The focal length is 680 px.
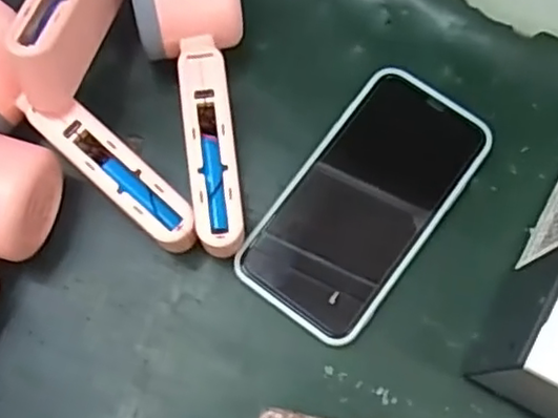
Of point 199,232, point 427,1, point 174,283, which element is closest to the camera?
point 199,232

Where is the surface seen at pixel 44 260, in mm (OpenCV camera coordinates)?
(-123, 27, 352)

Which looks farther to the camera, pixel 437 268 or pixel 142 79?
pixel 142 79

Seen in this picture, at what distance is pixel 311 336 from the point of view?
0.343 m

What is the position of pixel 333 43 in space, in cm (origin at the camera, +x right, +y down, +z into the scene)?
(3.1, -9.5, 39.6)

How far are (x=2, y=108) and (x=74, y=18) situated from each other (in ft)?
0.205

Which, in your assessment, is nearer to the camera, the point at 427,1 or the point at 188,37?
the point at 188,37

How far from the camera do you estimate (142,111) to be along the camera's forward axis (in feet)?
1.289

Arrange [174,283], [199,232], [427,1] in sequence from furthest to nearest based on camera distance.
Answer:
1. [427,1]
2. [174,283]
3. [199,232]

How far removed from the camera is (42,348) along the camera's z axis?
0.346 metres

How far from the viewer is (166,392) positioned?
1.125ft

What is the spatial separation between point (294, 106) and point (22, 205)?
0.158 m

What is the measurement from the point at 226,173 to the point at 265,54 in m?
0.099

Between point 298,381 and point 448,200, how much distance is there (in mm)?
123

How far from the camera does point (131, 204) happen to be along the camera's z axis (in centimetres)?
32.5

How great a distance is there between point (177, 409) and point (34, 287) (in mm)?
98

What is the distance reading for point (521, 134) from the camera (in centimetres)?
37.8

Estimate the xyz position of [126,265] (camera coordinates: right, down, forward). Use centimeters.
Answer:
(-8.1, 3.0, 35.5)

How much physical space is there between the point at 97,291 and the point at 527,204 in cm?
23.2

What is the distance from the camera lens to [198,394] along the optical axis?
0.343 metres

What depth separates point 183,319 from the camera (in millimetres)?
351

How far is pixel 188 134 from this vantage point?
333mm
